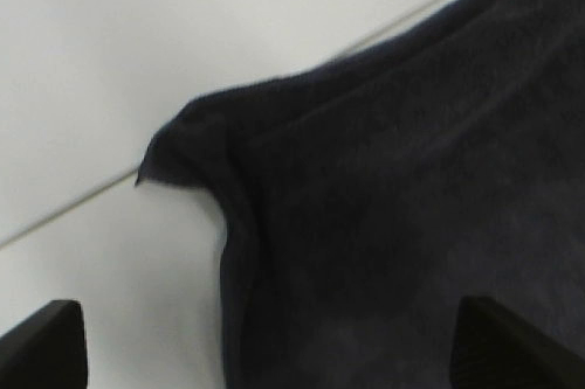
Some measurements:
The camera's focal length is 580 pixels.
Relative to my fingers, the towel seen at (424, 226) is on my right.
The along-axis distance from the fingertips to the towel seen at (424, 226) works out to 14 cm.
